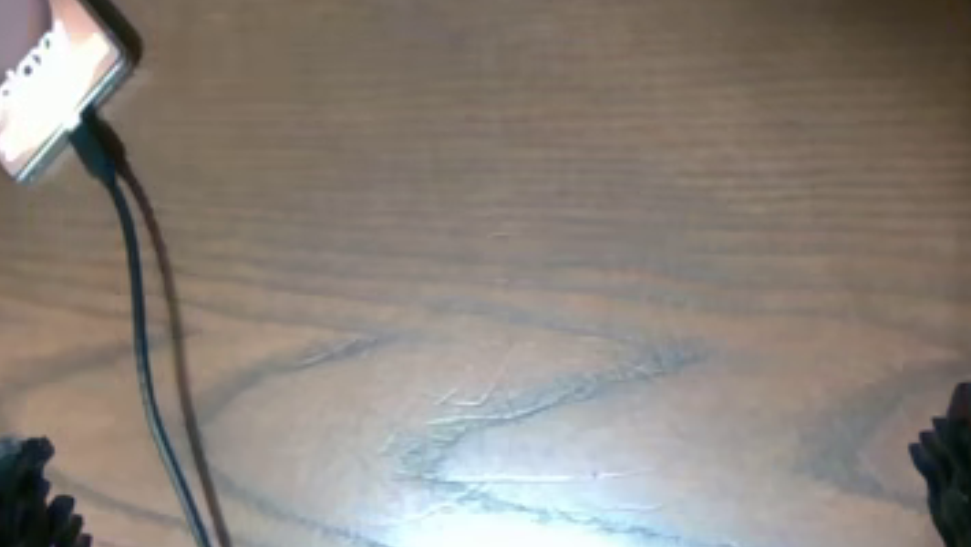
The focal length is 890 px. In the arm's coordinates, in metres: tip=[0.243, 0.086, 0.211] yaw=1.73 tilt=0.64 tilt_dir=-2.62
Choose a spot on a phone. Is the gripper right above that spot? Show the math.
Phone: pixel (12, 25)
Where the gripper would land: (621, 378)
Offset right in the picture ≈ -0.251 m
Offset up in the picture ≈ 0.141 m
Picture right, in the arm's axes = (cos(yaw), sin(yaw)) = (cos(1.73), sin(1.73)) = (-0.159, 0.987)
Picture up, in the arm's axes = (-sin(yaw), cos(yaw)) = (-0.987, -0.159)
Move = offset right · picture right + offset up · picture up = -0.251 · (-0.159, 0.987) + 0.141 · (-0.987, -0.159) = (-0.099, -0.270) m
Target = tip + move = (0.243, 0.086) + (-0.099, -0.270) = (0.144, -0.184) m
Length of the move = √((-0.099)² + (-0.270)²) = 0.288 m
Lined up (within 0.02 m)? 0.288 ≥ 0.02, so no
